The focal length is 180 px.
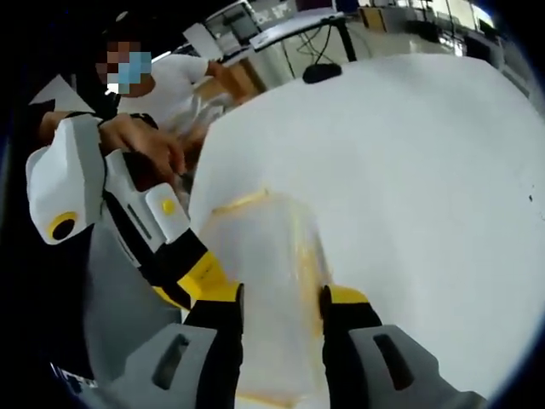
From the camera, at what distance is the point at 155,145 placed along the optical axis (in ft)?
0.321

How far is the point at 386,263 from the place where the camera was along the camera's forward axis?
14.6cm

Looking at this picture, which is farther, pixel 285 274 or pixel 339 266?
pixel 285 274

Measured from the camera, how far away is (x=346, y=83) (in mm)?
295

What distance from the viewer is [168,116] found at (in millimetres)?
581

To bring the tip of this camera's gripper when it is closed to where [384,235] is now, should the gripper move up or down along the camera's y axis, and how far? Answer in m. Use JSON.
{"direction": "up", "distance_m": 0.027}

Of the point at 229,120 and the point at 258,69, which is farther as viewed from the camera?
the point at 258,69

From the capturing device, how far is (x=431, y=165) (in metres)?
0.158

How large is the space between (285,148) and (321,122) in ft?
0.251

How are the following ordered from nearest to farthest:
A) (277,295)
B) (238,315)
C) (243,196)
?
(238,315) < (277,295) < (243,196)

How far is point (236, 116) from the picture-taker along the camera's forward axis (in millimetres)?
422

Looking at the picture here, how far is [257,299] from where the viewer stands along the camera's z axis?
189mm

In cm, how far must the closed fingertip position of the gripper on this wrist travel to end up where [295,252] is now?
6.8

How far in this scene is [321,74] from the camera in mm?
327

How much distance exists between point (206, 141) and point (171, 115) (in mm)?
370

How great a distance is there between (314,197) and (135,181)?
0.184 meters

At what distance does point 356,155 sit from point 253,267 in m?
0.193

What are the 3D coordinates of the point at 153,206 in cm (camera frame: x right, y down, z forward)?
(-6.4, 0.0, 7.6)

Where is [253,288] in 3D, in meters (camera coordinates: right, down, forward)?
(-0.031, 0.096, 0.198)

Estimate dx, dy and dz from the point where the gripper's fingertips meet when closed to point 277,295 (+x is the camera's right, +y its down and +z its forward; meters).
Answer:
(-0.014, 0.041, 0.055)

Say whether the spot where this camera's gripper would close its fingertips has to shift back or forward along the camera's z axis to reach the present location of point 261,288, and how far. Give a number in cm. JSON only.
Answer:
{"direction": "forward", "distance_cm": 6.7}

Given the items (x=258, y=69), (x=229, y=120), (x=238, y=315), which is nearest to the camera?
(x=238, y=315)

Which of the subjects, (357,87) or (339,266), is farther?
(357,87)

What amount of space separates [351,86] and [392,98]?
0.094 metres

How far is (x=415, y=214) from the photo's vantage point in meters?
0.150

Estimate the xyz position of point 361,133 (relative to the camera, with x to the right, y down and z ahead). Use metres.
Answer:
(0.117, -0.106, 0.224)

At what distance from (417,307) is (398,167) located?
0.157 meters
